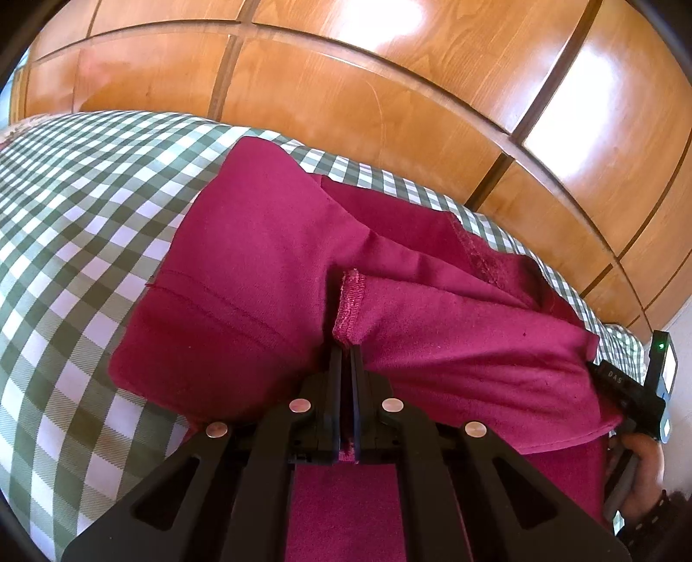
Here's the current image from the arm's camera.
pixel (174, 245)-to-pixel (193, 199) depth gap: 2.5in
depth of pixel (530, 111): 8.9in
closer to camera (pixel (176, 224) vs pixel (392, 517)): Pixel (392, 517)
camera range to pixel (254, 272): 3.9in
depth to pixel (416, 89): 9.5in
